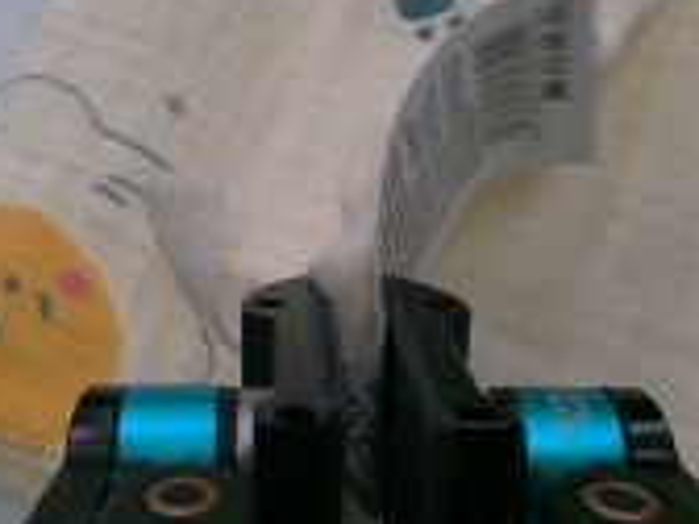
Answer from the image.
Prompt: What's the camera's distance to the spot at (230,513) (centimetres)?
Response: 6.6 cm

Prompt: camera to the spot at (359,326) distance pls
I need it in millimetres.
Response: 99 mm

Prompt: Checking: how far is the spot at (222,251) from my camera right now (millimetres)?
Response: 132 mm

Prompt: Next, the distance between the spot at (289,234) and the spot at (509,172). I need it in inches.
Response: 1.6 in

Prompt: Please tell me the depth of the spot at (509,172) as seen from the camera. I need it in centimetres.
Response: 15.3 cm

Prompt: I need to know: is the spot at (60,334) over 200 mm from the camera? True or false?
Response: false

